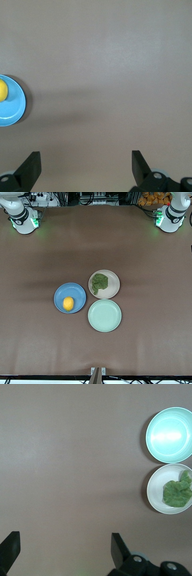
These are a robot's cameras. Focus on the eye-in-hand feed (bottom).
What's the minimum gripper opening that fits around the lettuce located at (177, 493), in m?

0.126 metres

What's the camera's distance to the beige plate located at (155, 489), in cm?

61.1 centimetres

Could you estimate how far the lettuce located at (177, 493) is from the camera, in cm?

60.3 centimetres

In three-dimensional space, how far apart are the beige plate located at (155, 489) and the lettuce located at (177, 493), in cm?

8.3 centimetres

